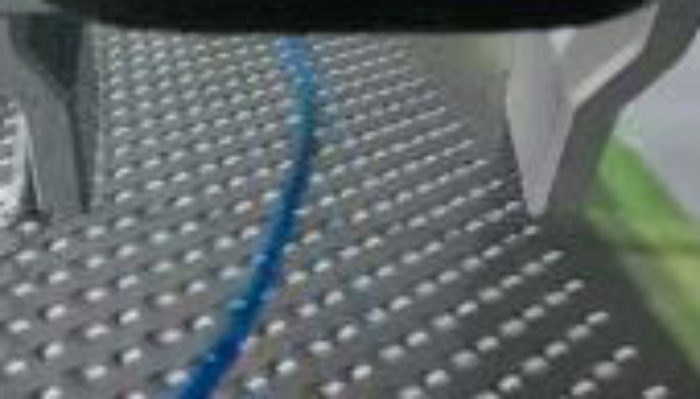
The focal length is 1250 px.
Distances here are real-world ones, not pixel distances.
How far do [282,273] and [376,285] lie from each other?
2.8cm

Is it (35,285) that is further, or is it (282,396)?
(35,285)

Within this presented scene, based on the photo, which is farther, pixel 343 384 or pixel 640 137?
pixel 640 137

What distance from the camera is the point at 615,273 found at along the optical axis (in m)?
0.417

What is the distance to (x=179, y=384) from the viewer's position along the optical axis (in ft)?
1.005

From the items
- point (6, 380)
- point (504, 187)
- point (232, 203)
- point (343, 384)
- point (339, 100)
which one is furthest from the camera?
point (339, 100)

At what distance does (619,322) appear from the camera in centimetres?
38.3

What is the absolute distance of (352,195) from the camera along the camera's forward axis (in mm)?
441

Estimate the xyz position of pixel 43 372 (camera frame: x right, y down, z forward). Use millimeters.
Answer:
(-74, 42, 299)

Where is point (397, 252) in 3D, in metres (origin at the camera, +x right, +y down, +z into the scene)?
(0.015, 0.017, 0.401)

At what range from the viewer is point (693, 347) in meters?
0.377

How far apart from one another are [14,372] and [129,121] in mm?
184

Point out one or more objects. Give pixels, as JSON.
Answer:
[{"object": "blue cable", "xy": [212, 351]}]

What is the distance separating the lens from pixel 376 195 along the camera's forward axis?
444 millimetres

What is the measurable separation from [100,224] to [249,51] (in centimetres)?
21.6

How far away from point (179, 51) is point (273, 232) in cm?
18.9

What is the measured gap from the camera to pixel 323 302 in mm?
367

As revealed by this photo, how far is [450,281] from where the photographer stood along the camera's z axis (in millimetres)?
388
